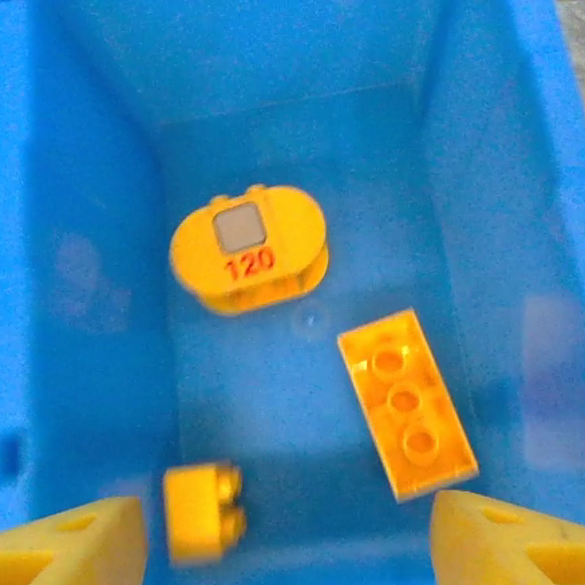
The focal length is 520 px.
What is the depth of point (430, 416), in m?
0.195
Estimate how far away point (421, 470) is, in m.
0.192
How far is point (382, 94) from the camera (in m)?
0.246
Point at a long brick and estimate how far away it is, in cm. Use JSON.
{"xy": [407, 402], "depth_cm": 19.8}
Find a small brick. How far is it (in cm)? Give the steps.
Position in the image: (204, 509)
Edges: (201, 466), (209, 561)
Size in pixels = √((209 − 201)² + (561 − 466)²) = 95 px
True size ≈ 3.3 cm
Depth = focal length × true size ÷ size in pixels = 520 × 3.3 ÷ 95 = 18.1 cm
